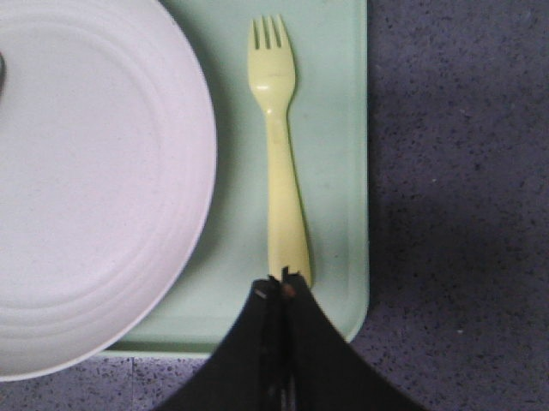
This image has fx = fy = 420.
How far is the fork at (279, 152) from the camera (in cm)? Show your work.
Real span ~ 14.1 cm
Endpoints: (265, 20), (293, 271)
Span in pixels = sqrt((293 - 265)**2 + (271 - 20)**2) = 253 px
Depth = focal length * real span / span in pixels = 420 * 14.1 / 253 = 23.4 cm
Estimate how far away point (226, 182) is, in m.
0.235
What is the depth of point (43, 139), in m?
0.241
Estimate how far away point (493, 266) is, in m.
0.221
